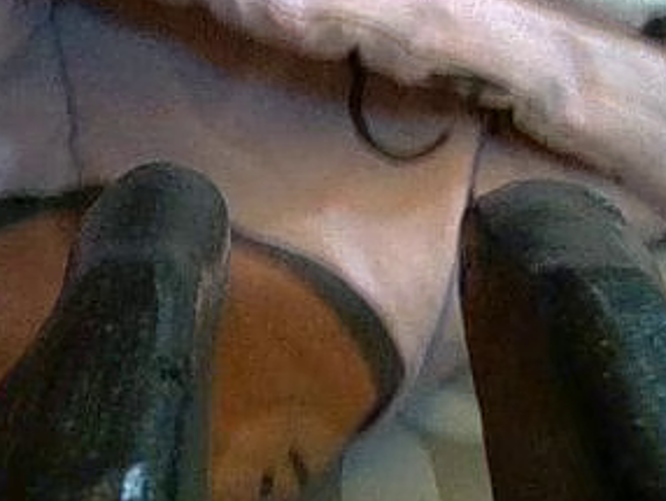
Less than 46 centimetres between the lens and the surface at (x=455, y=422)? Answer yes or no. Yes.
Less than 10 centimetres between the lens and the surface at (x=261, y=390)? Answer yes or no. No.
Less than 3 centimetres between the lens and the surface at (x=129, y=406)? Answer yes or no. No.
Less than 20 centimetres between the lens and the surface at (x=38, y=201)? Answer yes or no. No.
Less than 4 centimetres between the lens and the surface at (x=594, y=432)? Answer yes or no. No.
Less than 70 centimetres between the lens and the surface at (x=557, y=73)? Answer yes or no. Yes.
